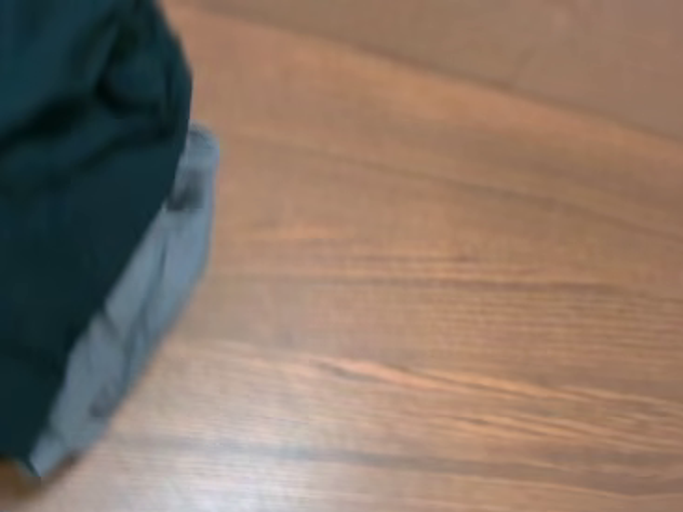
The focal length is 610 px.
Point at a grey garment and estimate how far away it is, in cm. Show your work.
Position in the image: (133, 323)
Edge pixels: (54, 468), (216, 162)
Size in pixels = √((216 - 54)² + (468 - 162)²) = 346 px
Physical size ≈ 19.1 cm
Distance from the camera = focal length × physical size / size in pixels = 610 × 19.1 / 346 = 33.7 cm
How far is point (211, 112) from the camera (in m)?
0.537
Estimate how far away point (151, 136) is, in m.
0.303
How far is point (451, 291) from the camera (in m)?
0.530
